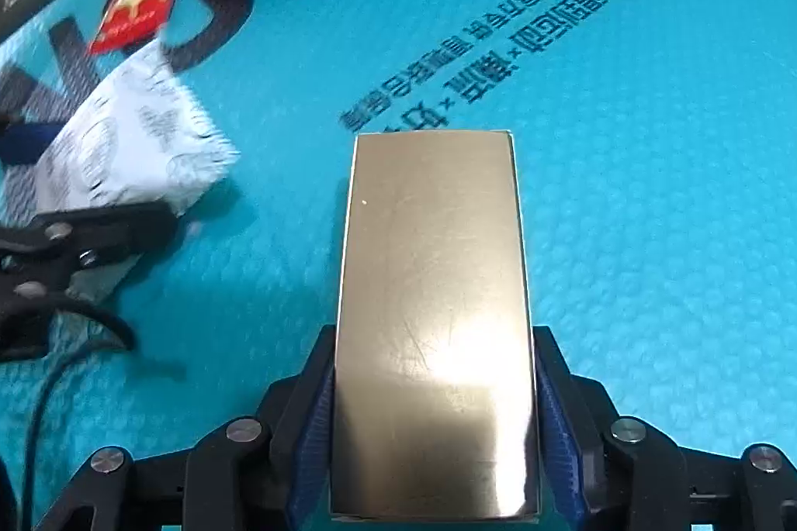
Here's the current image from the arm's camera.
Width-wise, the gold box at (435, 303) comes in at 0.042m.
